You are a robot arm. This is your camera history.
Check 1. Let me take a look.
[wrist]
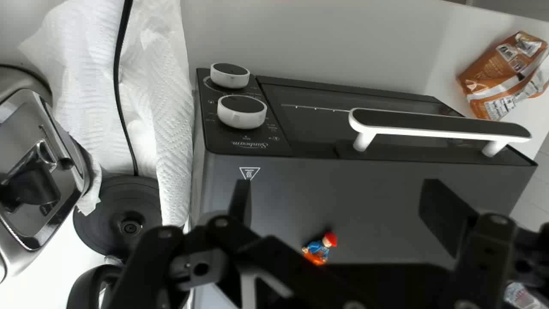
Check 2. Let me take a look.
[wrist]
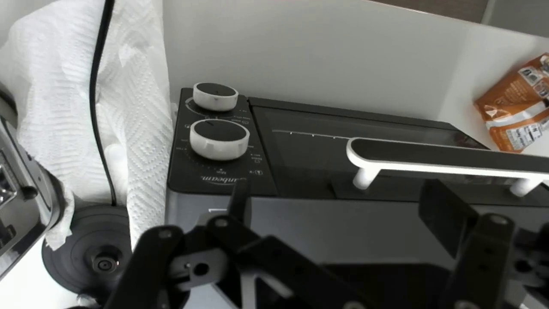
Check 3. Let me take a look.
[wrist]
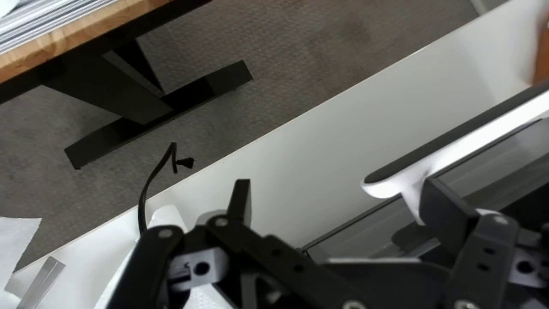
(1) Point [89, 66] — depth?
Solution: 49.8 cm
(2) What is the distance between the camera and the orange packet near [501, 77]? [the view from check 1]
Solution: 49.2 cm
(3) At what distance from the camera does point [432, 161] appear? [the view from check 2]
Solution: 22.2 cm
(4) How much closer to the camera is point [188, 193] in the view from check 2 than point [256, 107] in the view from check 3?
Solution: 94.3 cm
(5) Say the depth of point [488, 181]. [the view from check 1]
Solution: 33.0 cm
